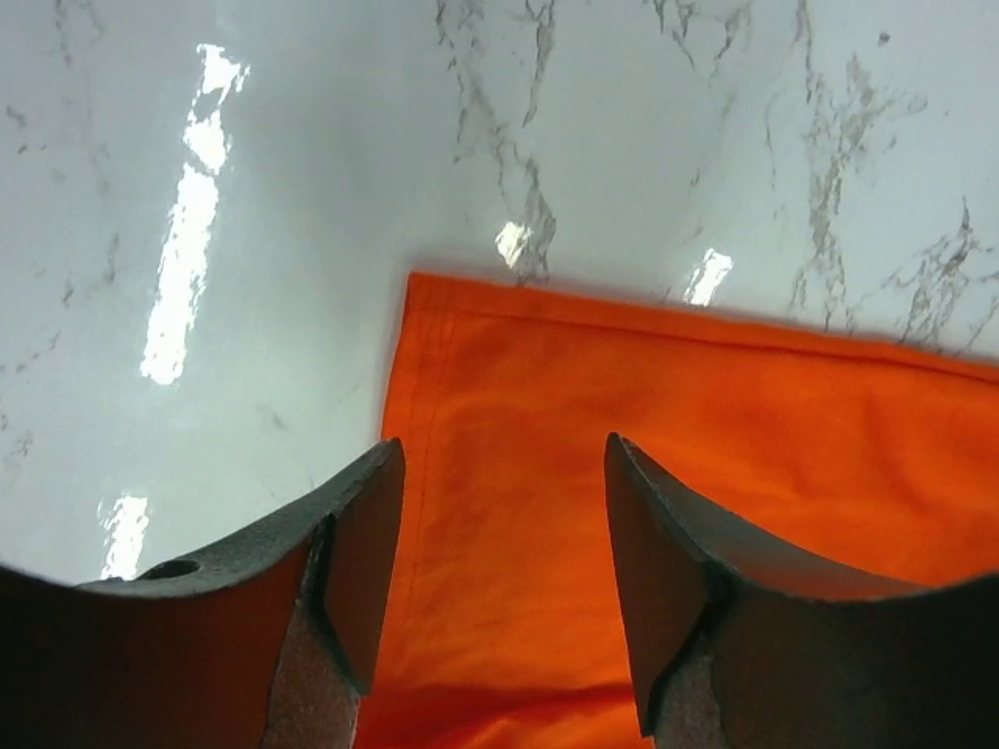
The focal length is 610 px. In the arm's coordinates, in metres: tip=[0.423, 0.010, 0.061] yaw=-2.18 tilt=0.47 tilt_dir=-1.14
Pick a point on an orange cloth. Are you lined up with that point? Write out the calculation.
Orange cloth: pixel (854, 448)
Where the gripper would land: (469, 379)
Offset right in the image ≈ 0.158 m
Offset up in the image ≈ -0.055 m
Image right, in the arm's axes = (cos(yaw), sin(yaw)) = (cos(-2.18), sin(-2.18)) = (-0.572, -0.820)
Image up, in the arm's axes = (-sin(yaw), cos(yaw)) = (0.820, -0.572)
Move = offset right × image right + offset up × image up = 0.158 × (-0.572, -0.820) + (-0.055) × (0.820, -0.572) = (-0.135, -0.098) m
Goal = tip + move = (0.423, 0.010) + (-0.135, -0.098) = (0.288, -0.088) m
Length of the move = √((-0.135)² + (-0.098)²) = 0.167 m
Lined up (within 0.02 m)? 0.167 ≥ 0.02, so no
